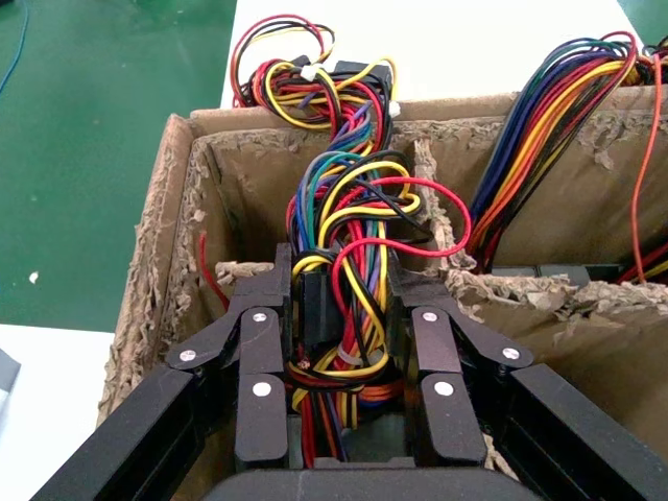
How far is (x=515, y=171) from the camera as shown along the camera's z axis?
0.680 feet

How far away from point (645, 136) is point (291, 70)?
161 millimetres

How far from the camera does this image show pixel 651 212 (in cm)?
25.7

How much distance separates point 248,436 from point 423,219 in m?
0.119

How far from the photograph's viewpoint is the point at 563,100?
19.3cm

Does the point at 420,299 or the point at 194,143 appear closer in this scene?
the point at 420,299

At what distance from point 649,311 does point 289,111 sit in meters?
0.160

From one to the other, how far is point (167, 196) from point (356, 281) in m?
0.082

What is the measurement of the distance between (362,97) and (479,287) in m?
0.083

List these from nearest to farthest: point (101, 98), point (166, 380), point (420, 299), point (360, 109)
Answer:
point (166, 380)
point (420, 299)
point (360, 109)
point (101, 98)

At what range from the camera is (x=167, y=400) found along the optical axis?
0.293 ft

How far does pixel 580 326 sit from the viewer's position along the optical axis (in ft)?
0.607

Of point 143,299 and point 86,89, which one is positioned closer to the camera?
point 143,299

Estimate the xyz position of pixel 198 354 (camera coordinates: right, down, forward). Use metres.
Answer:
(-0.032, 0.024, 0.105)

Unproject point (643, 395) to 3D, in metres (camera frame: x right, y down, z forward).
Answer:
(0.127, 0.059, 0.193)

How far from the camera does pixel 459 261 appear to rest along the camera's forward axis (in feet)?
0.584

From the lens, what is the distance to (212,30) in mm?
1970

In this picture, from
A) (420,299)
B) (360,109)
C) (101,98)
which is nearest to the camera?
(420,299)

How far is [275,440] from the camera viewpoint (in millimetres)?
81

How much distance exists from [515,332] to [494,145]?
3.28 inches

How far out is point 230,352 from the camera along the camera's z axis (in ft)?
0.366

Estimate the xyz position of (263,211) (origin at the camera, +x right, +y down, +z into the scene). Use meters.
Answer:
(-0.037, -0.020, 0.237)

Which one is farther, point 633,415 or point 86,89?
point 86,89
